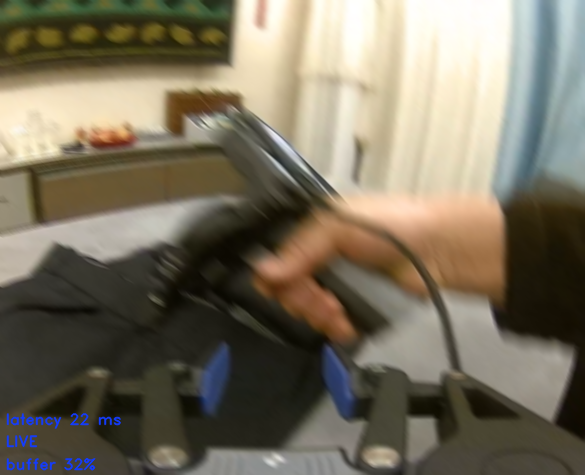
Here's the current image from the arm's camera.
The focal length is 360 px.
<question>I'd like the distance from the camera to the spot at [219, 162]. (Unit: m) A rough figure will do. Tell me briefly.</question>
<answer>Maybe 1.6 m.</answer>
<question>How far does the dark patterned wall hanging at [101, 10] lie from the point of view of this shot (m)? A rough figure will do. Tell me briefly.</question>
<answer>Looks like 1.2 m.</answer>
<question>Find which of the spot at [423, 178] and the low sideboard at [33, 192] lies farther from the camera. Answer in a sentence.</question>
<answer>The spot at [423, 178] lies farther out.</answer>
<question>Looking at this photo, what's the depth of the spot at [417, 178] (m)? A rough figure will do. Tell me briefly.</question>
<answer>About 2.0 m.</answer>
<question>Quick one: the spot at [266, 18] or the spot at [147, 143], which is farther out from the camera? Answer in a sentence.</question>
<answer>The spot at [266, 18] lies farther out.</answer>
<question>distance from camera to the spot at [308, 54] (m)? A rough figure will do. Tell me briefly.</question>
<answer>Maybe 1.9 m.</answer>
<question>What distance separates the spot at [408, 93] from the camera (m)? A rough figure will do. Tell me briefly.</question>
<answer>Roughly 1.9 m.</answer>
